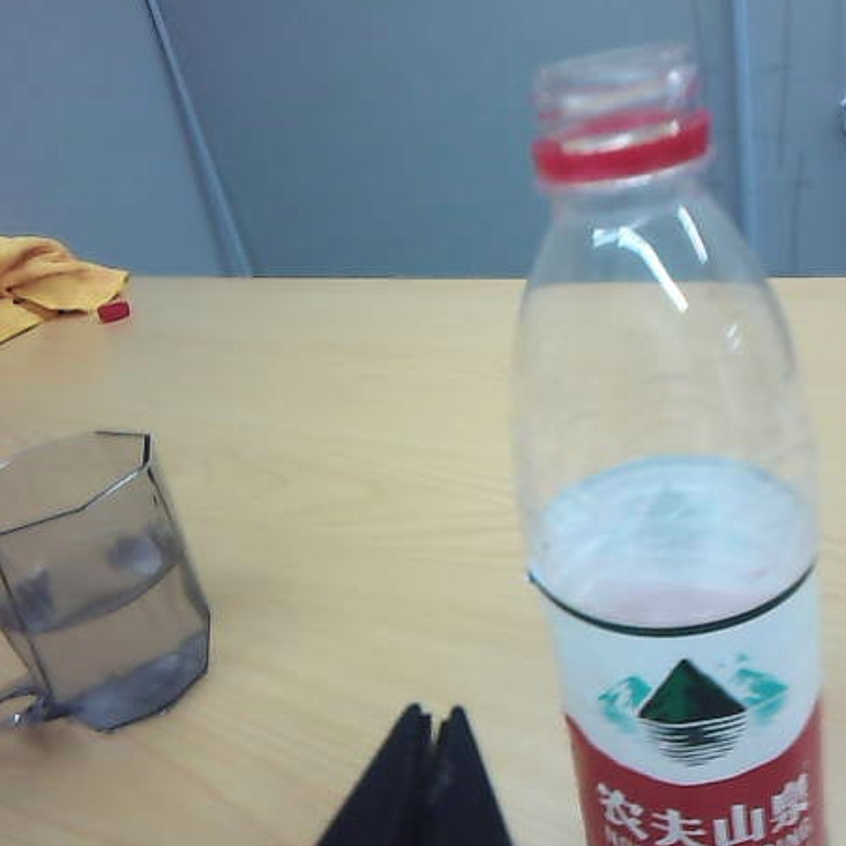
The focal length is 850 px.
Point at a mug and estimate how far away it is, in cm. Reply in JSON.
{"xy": [68, 546], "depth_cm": 30.8}
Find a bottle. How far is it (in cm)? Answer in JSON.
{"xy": [668, 460], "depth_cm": 16.8}
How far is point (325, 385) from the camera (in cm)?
65.9
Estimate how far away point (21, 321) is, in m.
0.96
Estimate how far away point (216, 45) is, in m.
2.37
